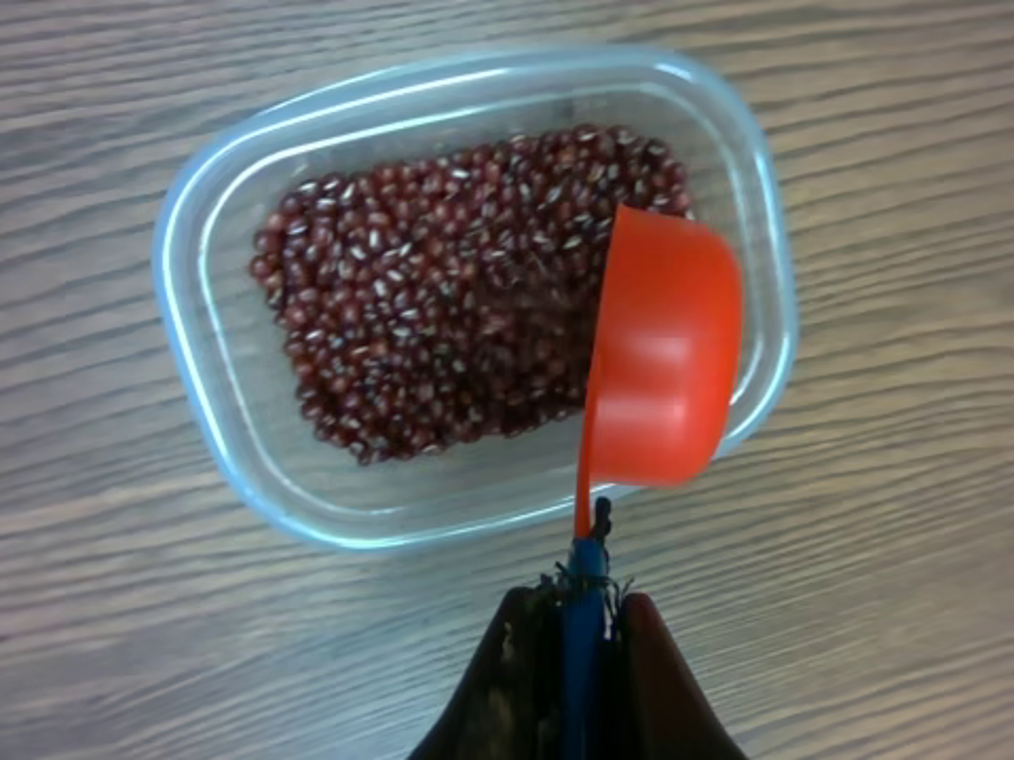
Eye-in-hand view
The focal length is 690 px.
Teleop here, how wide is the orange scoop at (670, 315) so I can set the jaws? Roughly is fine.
Around 31 millimeters, I'd say.
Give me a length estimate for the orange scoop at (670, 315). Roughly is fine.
Maybe 61 millimeters.
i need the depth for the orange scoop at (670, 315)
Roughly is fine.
The depth is 144 millimeters.
